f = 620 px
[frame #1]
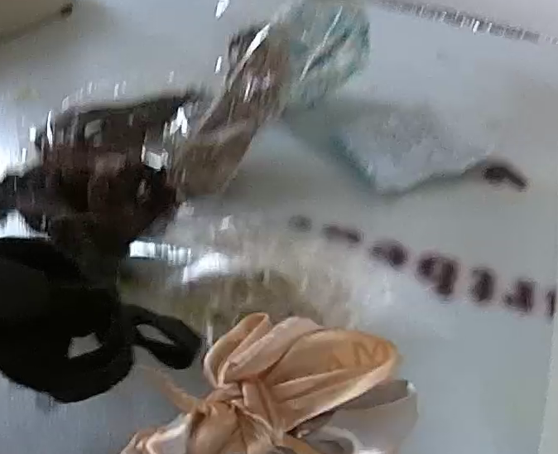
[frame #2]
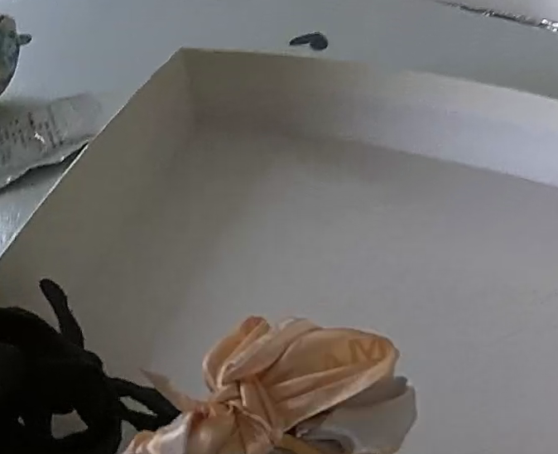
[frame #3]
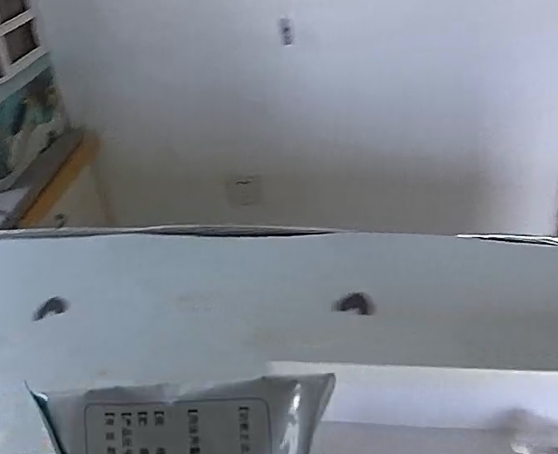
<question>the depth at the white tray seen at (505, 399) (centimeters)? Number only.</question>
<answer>34.3</answer>
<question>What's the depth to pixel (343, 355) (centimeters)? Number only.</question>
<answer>42.9</answer>
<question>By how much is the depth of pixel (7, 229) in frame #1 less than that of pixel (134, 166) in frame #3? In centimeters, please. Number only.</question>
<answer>114.7</answer>
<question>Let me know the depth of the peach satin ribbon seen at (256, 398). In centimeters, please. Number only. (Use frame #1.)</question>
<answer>15.0</answer>
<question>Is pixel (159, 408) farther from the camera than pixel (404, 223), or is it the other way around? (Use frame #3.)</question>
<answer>pixel (404, 223)</answer>
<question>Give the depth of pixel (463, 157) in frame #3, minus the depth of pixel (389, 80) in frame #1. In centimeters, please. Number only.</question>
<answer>87.7</answer>
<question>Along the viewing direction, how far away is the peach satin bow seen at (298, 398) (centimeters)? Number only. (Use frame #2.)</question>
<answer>15.1</answer>
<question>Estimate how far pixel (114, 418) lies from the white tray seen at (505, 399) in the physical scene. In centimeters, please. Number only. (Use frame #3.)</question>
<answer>28.4</answer>
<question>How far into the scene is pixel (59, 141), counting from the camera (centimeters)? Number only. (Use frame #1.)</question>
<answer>35.1</answer>
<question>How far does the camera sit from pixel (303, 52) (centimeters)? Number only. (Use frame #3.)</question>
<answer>125.6</answer>
